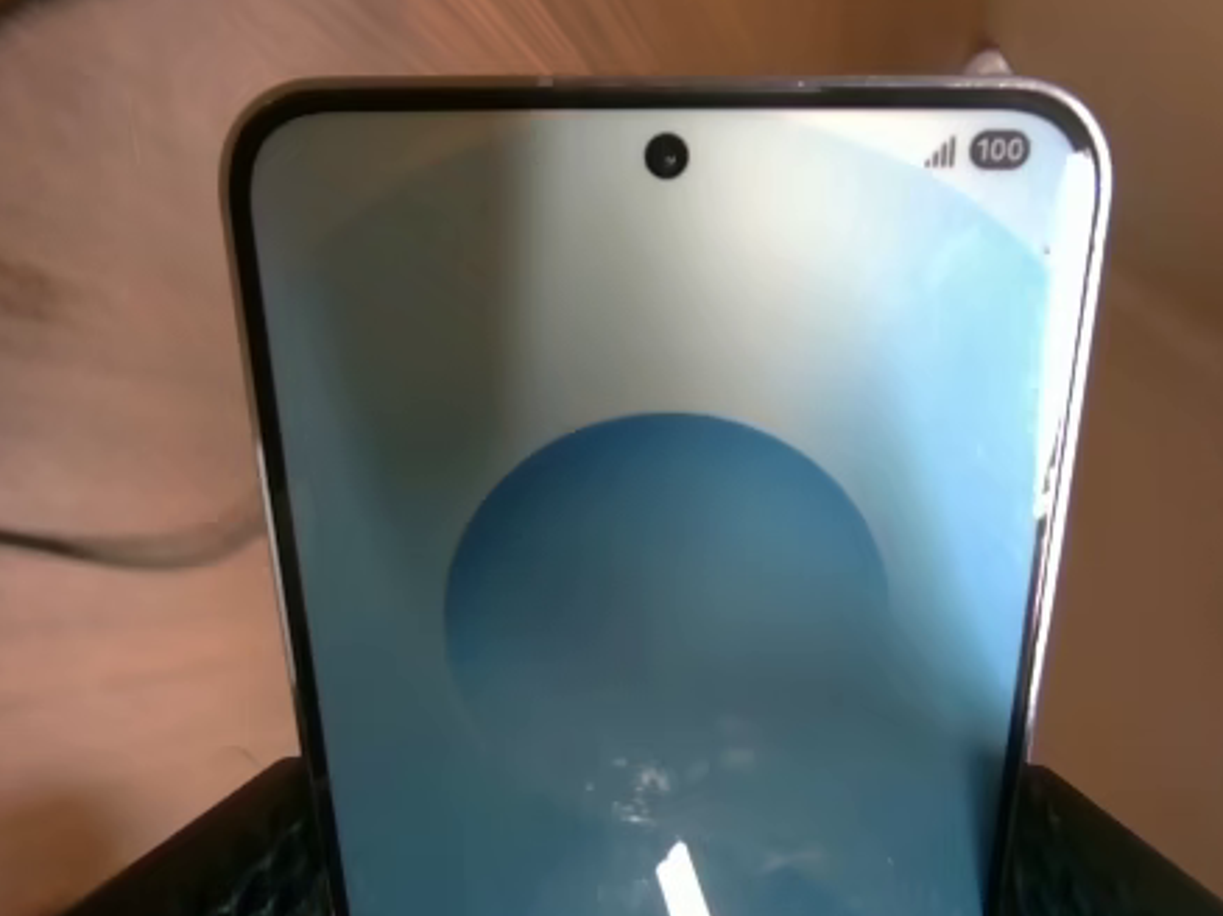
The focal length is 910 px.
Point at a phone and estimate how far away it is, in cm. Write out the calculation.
Position in the image: (668, 322)
Edges: (274, 538), (1058, 534)
Size in the image = √((1058 − 274)² + (538 − 534)²) = 784 px
True size ≈ 7.0 cm
Depth = focal length × true size ÷ size in the image = 910 × 7.0 ÷ 784 = 8.1 cm
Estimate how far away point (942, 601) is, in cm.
8.3
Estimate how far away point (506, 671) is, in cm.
8.5
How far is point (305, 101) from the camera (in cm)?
7.1
